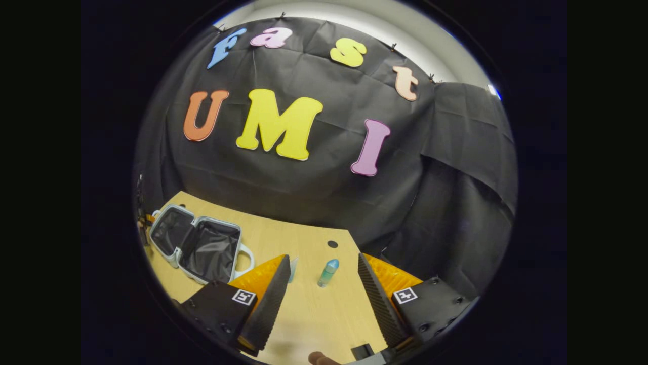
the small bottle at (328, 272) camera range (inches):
17
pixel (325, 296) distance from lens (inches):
16
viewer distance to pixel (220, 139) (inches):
25
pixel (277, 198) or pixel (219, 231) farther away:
pixel (277, 198)
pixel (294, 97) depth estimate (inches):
25
